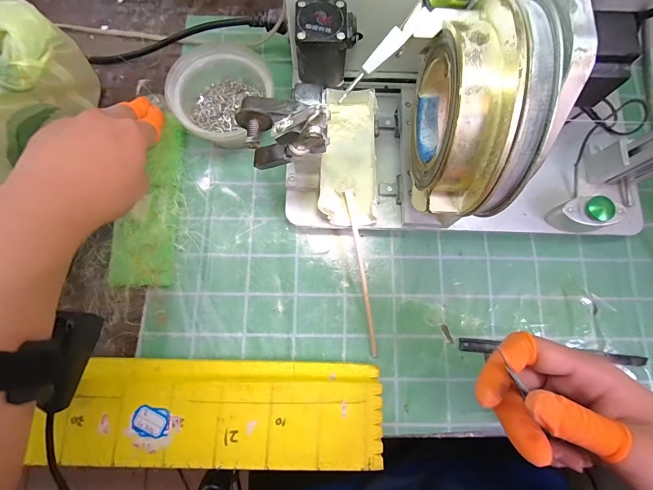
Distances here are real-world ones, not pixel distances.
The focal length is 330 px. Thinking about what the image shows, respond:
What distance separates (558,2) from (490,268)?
0.766 ft

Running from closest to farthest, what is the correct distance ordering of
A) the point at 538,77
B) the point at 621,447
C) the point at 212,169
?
the point at 538,77
the point at 621,447
the point at 212,169

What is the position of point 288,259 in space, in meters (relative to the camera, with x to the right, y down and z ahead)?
(-0.038, 0.014, 0.333)

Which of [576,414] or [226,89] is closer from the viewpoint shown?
[576,414]

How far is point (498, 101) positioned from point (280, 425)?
0.902 ft

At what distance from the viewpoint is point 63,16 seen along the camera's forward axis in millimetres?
390

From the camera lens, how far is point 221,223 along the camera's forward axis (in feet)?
1.115

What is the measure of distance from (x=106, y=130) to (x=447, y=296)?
0.324 m

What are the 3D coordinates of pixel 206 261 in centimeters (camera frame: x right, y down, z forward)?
(-11.8, 1.6, 33.0)

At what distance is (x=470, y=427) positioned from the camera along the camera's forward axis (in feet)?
0.988

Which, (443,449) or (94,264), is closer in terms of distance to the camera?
(94,264)

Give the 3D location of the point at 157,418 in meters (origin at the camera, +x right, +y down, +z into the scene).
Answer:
(-0.139, 0.143, 0.276)

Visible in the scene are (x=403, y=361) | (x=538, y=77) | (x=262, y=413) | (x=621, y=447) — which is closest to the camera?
(x=538, y=77)

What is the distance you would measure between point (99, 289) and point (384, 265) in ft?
0.914

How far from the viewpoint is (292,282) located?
0.327m

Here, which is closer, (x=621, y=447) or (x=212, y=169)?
(x=621, y=447)

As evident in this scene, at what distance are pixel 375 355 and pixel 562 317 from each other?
18.8 centimetres

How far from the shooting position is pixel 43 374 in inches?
8.32

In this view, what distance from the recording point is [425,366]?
0.314 meters

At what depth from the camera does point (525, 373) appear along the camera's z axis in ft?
0.749

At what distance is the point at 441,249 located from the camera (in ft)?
1.107

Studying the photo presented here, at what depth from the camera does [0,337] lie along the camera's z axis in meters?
0.190

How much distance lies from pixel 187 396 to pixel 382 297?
0.193 metres
